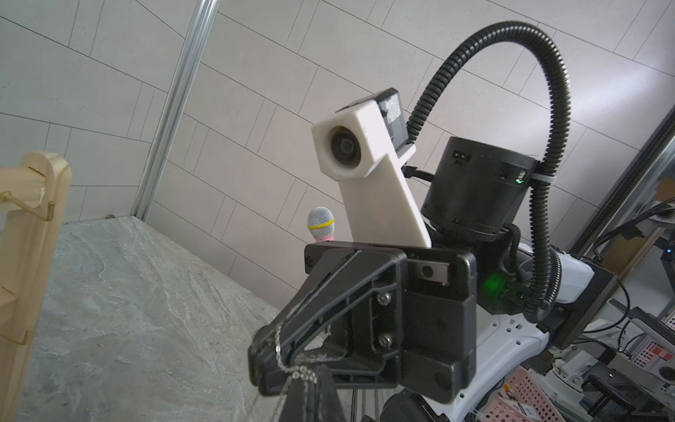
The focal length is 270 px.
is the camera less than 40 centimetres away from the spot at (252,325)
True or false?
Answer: false
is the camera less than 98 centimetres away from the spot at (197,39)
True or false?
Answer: true
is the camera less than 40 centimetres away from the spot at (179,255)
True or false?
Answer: false
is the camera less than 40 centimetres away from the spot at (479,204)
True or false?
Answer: true
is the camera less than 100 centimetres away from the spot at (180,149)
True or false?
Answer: true
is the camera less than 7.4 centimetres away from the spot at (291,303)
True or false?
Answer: false
